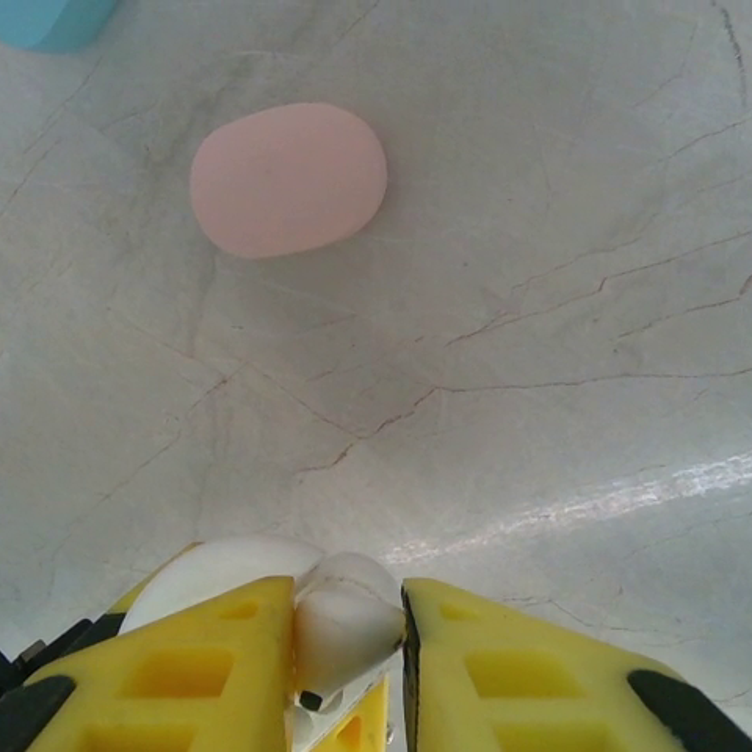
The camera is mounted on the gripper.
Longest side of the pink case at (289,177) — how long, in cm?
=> 6.1
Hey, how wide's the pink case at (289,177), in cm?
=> 4.0
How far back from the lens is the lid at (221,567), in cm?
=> 10.7
